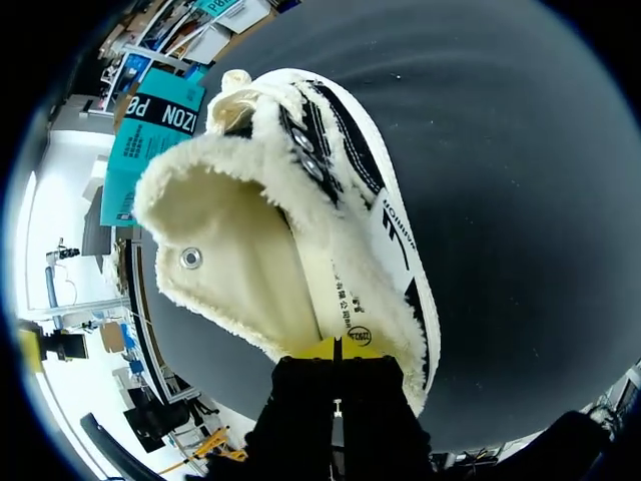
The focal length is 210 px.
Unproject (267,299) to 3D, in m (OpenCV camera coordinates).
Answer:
(-0.033, 0.022, 0.099)

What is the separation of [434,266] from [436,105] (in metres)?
0.113

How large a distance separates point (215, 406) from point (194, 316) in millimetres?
2695

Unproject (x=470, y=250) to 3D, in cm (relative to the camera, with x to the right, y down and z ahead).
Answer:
(8.1, -0.3, 10.7)

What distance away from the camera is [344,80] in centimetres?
13.8

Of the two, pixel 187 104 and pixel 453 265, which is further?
pixel 187 104

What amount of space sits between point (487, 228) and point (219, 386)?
36.2 centimetres

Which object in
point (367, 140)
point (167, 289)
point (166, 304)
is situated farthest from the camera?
point (166, 304)

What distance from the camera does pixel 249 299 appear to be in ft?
0.306

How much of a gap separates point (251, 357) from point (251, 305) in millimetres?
138

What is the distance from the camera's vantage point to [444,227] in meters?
0.114

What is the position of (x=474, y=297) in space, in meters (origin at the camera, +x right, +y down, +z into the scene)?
(0.085, 0.026, 0.106)

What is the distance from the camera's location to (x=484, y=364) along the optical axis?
0.100 metres

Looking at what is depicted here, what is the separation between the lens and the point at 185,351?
0.929 feet

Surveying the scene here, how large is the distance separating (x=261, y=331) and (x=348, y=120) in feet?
0.393

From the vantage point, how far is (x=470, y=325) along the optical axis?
4.18 inches

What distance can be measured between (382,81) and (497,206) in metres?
0.129

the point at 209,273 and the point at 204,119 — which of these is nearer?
the point at 209,273

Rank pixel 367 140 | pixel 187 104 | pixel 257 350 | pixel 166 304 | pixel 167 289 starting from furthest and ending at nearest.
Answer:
pixel 166 304 > pixel 187 104 > pixel 257 350 > pixel 367 140 > pixel 167 289

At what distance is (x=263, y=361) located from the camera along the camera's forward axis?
183mm

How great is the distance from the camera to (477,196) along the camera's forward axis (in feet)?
0.339

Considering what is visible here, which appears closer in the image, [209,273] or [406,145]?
[209,273]

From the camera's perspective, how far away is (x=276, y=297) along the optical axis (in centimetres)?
10.2
